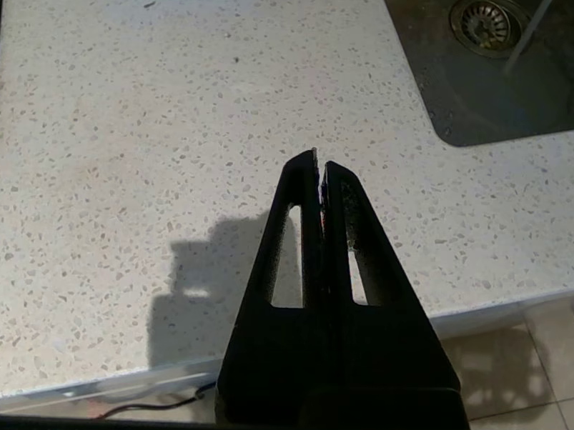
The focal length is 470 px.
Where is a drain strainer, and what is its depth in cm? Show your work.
Position in the image: (490, 19)
Edges: (453, 6), (519, 39)
Span in the image = √((519 − 453)² + (39 − 6)²) = 74 px
Real span ≈ 9.6 cm
Depth = focal length × real span / span in the image = 470 × 9.6 / 74 = 61.0 cm
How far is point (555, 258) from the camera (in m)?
0.268
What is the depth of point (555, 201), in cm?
28.3
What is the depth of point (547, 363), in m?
1.015
